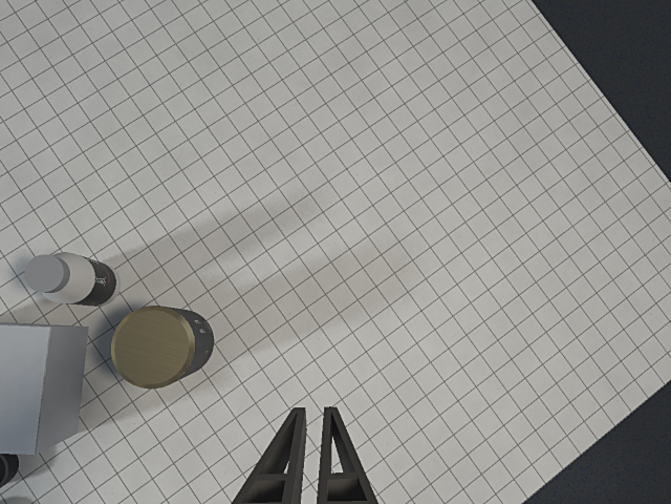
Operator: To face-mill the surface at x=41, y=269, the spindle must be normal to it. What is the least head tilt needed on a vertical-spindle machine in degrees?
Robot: 0°
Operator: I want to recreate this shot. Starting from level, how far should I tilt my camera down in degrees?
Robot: 81°
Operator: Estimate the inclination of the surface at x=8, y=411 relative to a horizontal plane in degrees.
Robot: 0°
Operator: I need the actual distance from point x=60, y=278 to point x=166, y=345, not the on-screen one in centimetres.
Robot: 9.9 cm
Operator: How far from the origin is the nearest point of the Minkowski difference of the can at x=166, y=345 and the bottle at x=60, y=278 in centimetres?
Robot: 4.8 cm
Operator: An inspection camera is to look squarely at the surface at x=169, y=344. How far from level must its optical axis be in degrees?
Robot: 90°
